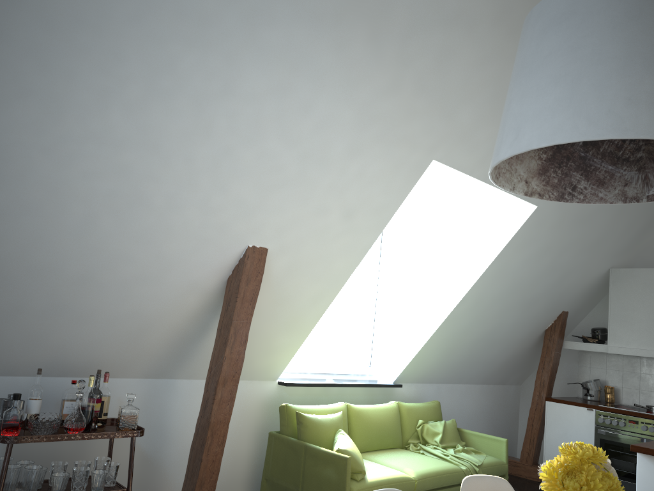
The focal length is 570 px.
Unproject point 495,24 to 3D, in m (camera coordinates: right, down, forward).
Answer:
(0.98, -1.28, 3.28)

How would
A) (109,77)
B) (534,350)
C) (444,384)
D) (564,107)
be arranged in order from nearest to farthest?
(564,107) → (109,77) → (444,384) → (534,350)

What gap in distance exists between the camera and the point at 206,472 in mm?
3482

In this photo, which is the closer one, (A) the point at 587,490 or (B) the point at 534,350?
(A) the point at 587,490

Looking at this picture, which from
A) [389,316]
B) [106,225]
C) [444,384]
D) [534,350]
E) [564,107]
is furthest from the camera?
[534,350]

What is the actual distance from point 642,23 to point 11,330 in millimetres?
3175

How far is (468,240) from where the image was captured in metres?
5.15

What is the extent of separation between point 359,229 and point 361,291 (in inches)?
382

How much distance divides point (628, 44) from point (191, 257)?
252cm

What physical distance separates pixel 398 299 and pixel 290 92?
3139 millimetres

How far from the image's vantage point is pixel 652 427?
5.32 metres

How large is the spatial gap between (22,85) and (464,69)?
2364mm

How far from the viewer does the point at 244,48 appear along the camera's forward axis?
105 inches

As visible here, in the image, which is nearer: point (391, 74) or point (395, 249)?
point (391, 74)

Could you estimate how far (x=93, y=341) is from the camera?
3399 mm

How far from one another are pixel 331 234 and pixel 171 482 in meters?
2.04

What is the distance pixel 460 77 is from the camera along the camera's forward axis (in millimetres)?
3419

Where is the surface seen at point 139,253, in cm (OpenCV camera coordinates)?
(-104, 4, 315)

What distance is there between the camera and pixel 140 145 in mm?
2745

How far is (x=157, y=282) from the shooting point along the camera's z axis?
334cm

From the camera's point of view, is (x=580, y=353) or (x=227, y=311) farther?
(x=580, y=353)

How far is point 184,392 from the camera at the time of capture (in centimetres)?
401

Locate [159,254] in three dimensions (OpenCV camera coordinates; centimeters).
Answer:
(-95, 5, 322)
